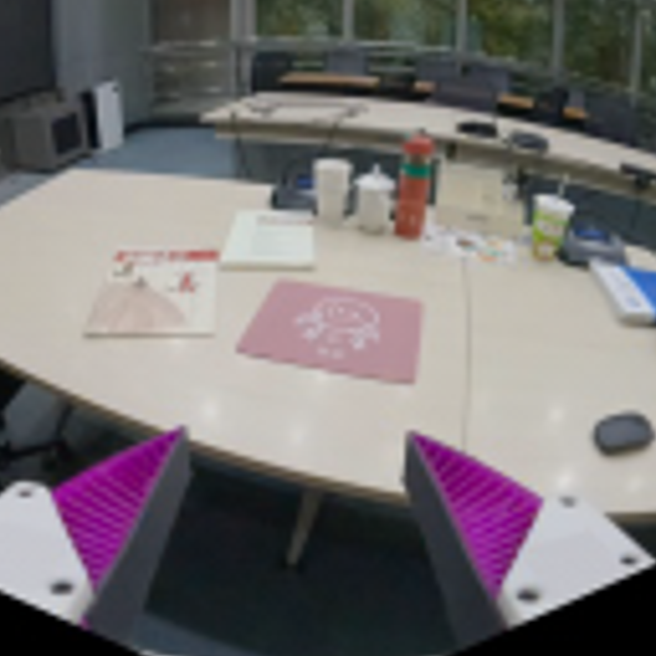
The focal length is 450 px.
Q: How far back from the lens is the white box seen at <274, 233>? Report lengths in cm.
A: About 94.1 cm
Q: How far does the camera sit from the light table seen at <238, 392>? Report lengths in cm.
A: About 58.3 cm
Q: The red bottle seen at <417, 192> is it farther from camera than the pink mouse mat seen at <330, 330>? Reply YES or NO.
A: YES
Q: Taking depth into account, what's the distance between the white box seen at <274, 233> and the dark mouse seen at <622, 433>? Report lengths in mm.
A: About 767 mm
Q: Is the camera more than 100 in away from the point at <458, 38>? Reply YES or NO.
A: YES
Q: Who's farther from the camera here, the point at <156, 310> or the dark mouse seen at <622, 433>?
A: The point at <156, 310>
